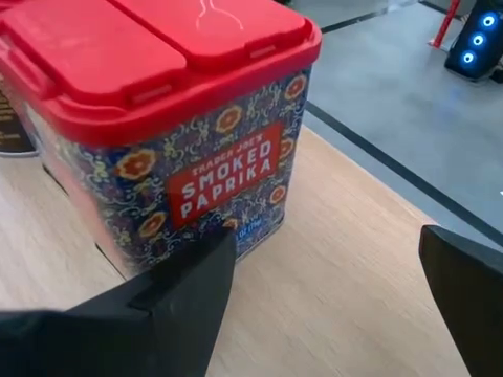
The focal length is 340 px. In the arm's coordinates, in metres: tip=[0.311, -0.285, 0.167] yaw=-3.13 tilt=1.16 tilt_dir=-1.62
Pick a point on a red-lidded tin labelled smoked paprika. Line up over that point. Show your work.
Red-lidded tin labelled smoked paprika: pixel (163, 130)
Where the gripper would land: (317, 282)
Error right in the image ≈ -0.042 m
Error up in the image ≈ -0.013 m, after correcting for the viewing angle (in raw pixels, the point is above the landing spot)
Image right, in the arm's axes = (cos(yaw), sin(yaw)) = (cos(-3.13), sin(-3.13)) = (-1.000, -0.012)
Image up, in the arm's axes = (-sin(yaw), cos(yaw)) = (0.012, -1.000)
Move = error right · image right + error up · image up = -0.042 · (-1.000, -0.012) + (-0.013) · (0.012, -1.000) = (0.042, 0.014) m
Goal = tip + move = (0.311, -0.285) + (0.042, 0.014) = (0.353, -0.271) m
Length of the move = √(0.042² + 0.014²) = 0.044 m
Lined up before the move (within 0.02 m)? 0.044 ≥ 0.02, so no
